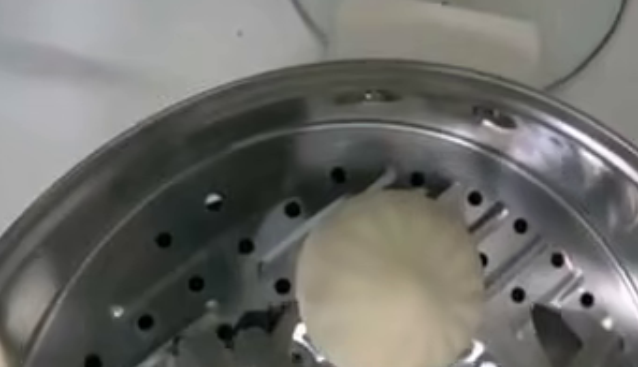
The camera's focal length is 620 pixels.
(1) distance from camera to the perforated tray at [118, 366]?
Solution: 25.4cm.
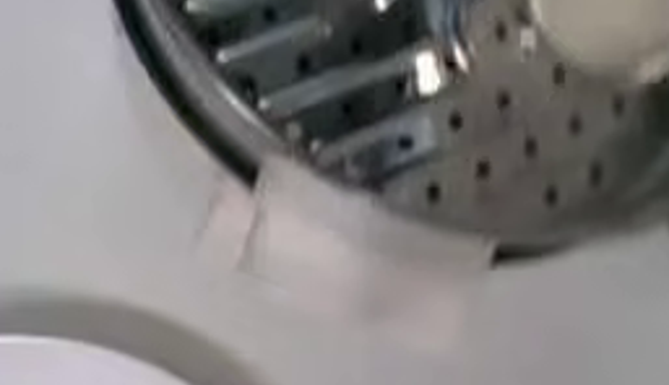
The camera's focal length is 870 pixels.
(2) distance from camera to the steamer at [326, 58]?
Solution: 35.4cm.
